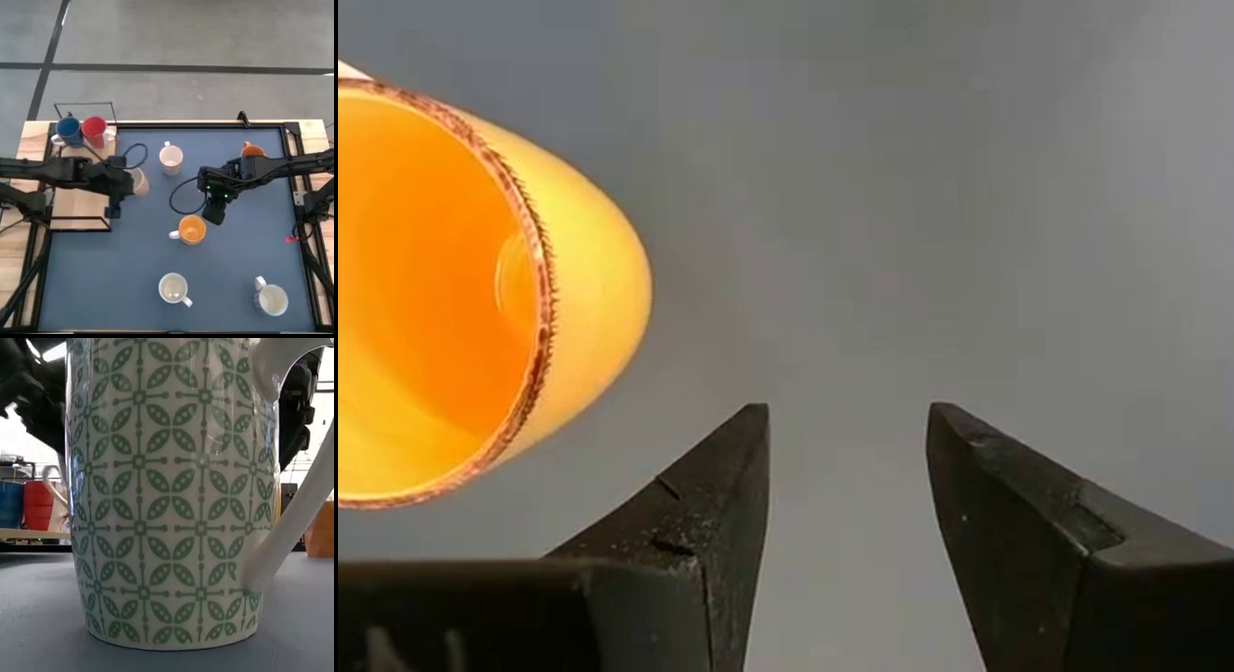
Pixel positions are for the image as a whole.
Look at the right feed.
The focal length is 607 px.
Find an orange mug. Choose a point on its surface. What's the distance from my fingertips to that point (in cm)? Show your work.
Where the fingertips would meet: at (870, 442), depth ~ 10.9 cm
Orange mug: at (391, 299), depth ~ 17.0 cm
Ahead = object depth - fingertip depth = 17.0 - 10.9 = 6.1 cm
Right of the fingertips ~ -13.0 cm
Down from the fingertips ~ -3.0 cm
Total distance = sqrt(ahead**2 + right**2 + down**2) = sqrt(6.1**2 + (-13.0)**2 + (-3.0)**2) = 14.7 cm
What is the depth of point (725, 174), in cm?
21.8
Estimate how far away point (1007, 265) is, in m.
0.21
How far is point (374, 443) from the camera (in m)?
0.14
